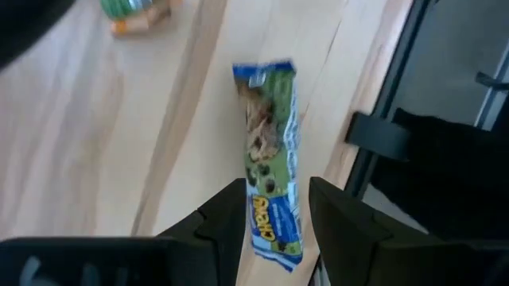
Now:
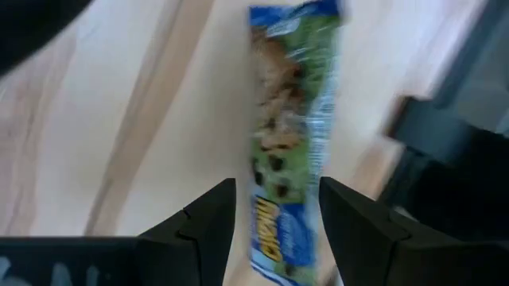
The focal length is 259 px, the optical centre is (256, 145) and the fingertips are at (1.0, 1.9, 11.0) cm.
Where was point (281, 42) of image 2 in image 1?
[255, 89]
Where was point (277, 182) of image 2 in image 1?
[265, 182]
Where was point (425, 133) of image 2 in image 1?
[371, 137]
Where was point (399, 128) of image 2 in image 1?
[350, 135]
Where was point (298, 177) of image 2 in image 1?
[280, 177]
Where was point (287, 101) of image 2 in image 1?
[265, 127]
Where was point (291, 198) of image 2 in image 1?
[277, 192]
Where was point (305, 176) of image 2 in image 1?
[286, 176]
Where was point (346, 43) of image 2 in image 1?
[301, 84]
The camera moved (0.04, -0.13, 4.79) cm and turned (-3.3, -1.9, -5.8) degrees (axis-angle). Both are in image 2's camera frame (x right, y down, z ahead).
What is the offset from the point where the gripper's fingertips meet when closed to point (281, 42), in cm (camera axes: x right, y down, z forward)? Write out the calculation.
Match in image 1: (255, 89)
Lens distortion: small
With the camera's turn undone = (255, 89) rotated by (3.3, 1.9, 5.8) degrees = (270, 74)
Parallax in y = 74 - 42 = 32 px
Pixels from centre = 74 - 145 = -71 px
Depth = (focal length * move down - pixels from centre * move ahead) / parallax = (259 * (-0.13) - (-71) * 4.79) / 32 = (-33.67 - (-340.09)) / 32 = 306.42 / 32 = 9.6 cm
Right of the camera = (x - centre x) * depth / focal length = (281 - 256) * 9.6 / 259 = 0.9 cm
Down from the camera = (y - centre y) * depth / focal length = (42 - 145) * 9.6 / 259 = -3.8 cm
From the fingertips = (right, down, depth) - fingertips = (0.9, -3.8, 9.6) - (1.0, 1.9, 11.0) = (-0.1, -5.7, -1.4) cm
Between the fingers? no
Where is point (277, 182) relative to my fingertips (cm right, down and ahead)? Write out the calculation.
Match in image 1: (265, 182)
Lens distortion: small
With the camera's turn undone = (265, 182) rotated by (3.3, 1.9, 5.8) degrees = (270, 168)
Parallax in y = 168 - 182 = -14 px
Pixels from centre = 168 - 145 = 23 px
Depth = (focal length * move down - pixels from centre * move ahead) / parallax = (259 * (-0.13) - 23 * 4.79) / (-14) = (-33.67 - 110.17) / (-14) = -143.84 / (-14) = 10.3 cm
Right of the camera = (x - centre x) * depth / focal length = (277 - 256) * 10.3 / 259 = 0.8 cm
Down from the camera = (y - centre y) * depth / focal length = (182 - 145) * 10.3 / 259 = 1.5 cm
From the fingertips = (right, down, depth) - fingertips = (0.8, 1.5, 10.3) - (1.0, 1.9, 11.0) = (-0.2, -0.4, -0.7) cm
Between the fingers? yes
